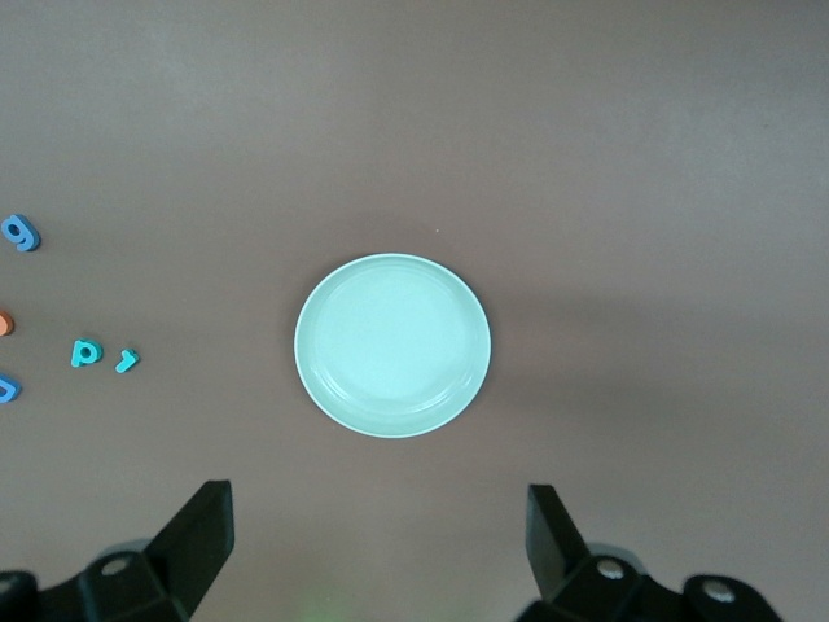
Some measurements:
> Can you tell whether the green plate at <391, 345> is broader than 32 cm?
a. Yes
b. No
b.
